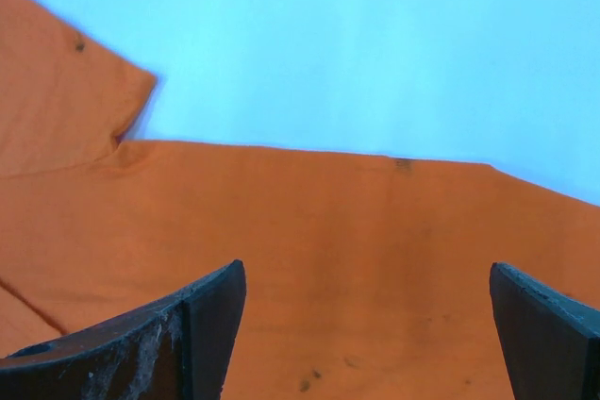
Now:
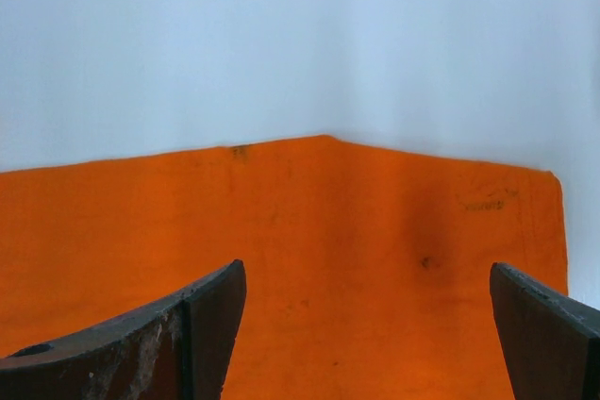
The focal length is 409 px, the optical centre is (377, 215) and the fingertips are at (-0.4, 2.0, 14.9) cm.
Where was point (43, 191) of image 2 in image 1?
[200, 164]
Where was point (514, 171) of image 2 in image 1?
out of view
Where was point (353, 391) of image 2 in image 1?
out of view
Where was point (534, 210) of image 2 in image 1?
out of view
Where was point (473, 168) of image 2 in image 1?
out of view
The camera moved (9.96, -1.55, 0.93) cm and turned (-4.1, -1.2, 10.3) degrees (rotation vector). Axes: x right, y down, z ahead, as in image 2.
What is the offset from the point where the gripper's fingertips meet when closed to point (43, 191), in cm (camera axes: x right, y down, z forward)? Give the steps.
Match in image 1: (200, 164)
Lens distortion: small
Without the rotation = (200, 164) rotated by (4.1, 1.2, -10.3) degrees = (200, 167)
Parallax in x = 200 - 43 = 157 px
Pixels from centre = 200 - 377 = -177 px
Depth = (focal length · move right - pixels from centre · move ahead) / parallax = (409 · 9.96 - (-177) · 0.93) / 157 = (4073.64 - (-164.61)) / 157 = 4238.25 / 157 = 27.0 cm
Right of the camera ≈ -22.4 cm
Down from the camera ≈ -1.6 cm
Offset = (right, down, depth) - fingertips = (-22.4, -1.6, 27.0) - (-0.4, 2.0, 14.9) = (-22.0, -3.6, 12.1) cm
Between the fingers? no
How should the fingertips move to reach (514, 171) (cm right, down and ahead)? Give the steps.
Match in image 1: out of view, so can't triangulate
Depth by eye ≈ 23.7 cm
Right of the camera = (x - centre x) · depth / focal length = (514 - 377) · 23.7 / 409 = 7.9 cm
Down from the camera = (y - centre y) · depth / focal length = (171 - 215) · 23.7 / 409 = -2.5 cm
Offset = (right, down, depth) - fingertips = (7.9, -2.5, 23.7) - (-0.4, 2.0, 14.9) = (8.3, -4.5, 8.8) cm
Between the fingers? no
